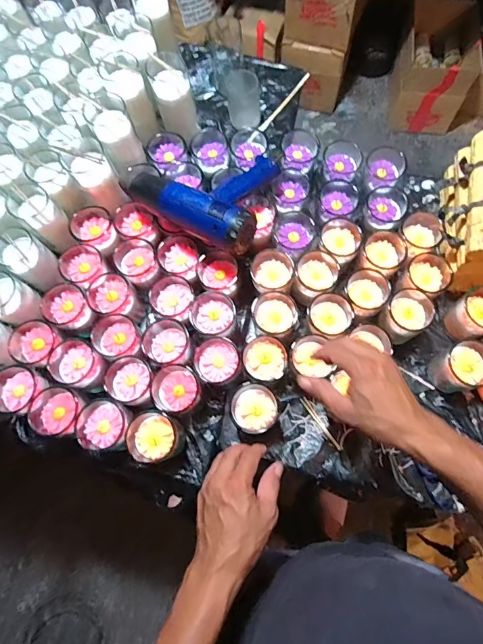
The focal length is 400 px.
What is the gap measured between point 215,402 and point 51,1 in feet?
2.82

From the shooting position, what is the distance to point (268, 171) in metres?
0.64

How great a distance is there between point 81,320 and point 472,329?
2.070 ft

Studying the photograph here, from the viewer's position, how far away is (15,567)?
124.6cm

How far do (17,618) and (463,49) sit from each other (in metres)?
2.45

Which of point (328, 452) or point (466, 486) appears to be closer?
point (466, 486)

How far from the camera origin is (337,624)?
313 millimetres

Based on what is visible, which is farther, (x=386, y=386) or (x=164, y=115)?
(x=164, y=115)

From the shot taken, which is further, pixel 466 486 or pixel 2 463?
pixel 2 463

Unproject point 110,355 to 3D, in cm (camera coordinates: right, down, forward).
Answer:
(-20.1, 5.0, 62.7)

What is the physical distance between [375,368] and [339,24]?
4.600 feet

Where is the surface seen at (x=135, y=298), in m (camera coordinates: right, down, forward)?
(-0.181, -0.041, 0.691)

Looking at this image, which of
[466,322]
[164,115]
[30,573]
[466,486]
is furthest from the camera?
[30,573]

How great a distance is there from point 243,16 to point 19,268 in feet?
4.54

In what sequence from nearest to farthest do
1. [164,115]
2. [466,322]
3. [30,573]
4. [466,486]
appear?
[466,486], [466,322], [164,115], [30,573]

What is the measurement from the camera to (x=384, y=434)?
0.40 metres

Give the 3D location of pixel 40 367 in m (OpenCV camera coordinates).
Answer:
(-0.311, 0.069, 0.636)

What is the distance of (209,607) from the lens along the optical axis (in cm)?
38.4

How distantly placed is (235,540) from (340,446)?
282 mm

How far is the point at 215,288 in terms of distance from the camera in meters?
0.65

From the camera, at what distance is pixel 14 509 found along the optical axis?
1.27m

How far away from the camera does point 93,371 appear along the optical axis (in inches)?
24.79

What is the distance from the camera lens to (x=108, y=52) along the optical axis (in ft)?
2.50
